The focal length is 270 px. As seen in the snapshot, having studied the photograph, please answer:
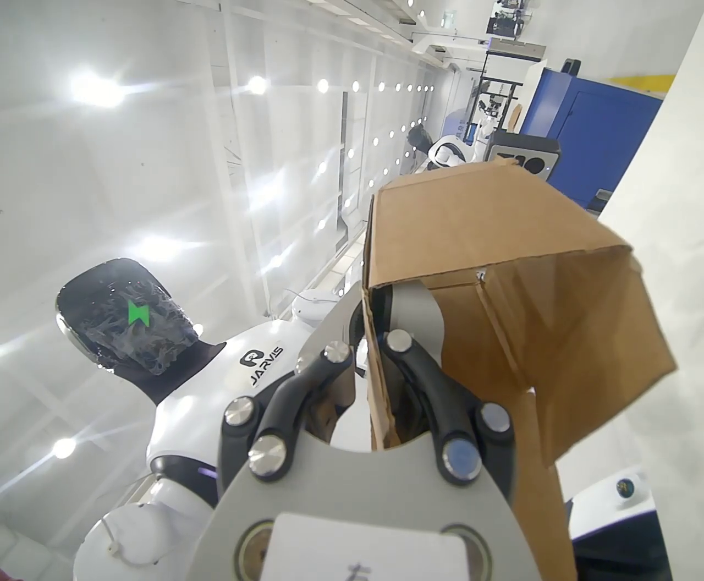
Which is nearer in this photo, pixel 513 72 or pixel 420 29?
pixel 513 72

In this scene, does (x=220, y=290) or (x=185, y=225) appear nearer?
(x=185, y=225)

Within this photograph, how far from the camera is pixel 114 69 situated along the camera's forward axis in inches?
89.42

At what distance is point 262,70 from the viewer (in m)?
3.556

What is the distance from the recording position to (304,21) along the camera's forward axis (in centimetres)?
387.5

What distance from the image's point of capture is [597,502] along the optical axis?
0.653m

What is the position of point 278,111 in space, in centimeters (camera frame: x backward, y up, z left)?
(-394.5, 252.6, 129.5)

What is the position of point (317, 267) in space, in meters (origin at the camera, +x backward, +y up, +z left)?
(-5.792, 0.189, 0.950)

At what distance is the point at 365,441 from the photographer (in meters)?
0.382

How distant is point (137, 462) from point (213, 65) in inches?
205.09

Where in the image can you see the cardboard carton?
(484, 230)

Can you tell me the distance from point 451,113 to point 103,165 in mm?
6593

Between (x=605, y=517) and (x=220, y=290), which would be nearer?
(x=605, y=517)

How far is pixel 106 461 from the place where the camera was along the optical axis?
280.2 centimetres

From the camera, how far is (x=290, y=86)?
4.003 meters

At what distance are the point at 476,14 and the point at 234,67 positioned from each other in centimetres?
495.4

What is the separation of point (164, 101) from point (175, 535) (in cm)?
388.2

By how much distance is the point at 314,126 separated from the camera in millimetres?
4649
